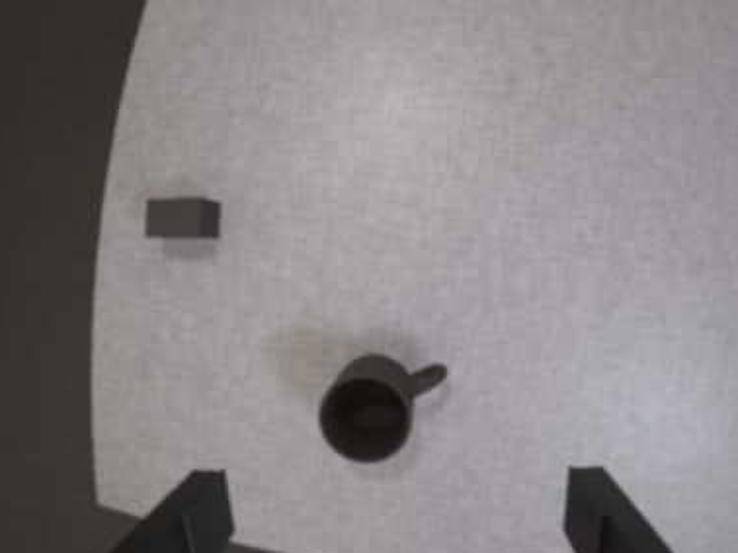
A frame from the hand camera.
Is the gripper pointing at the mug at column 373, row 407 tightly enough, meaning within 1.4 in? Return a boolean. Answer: False
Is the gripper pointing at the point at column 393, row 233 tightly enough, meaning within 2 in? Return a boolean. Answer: False
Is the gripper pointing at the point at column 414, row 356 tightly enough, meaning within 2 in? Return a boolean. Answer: True
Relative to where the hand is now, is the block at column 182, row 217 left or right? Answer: Left.
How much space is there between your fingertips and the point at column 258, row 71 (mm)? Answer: 450 mm.
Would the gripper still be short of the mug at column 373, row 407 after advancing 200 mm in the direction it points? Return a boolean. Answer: True
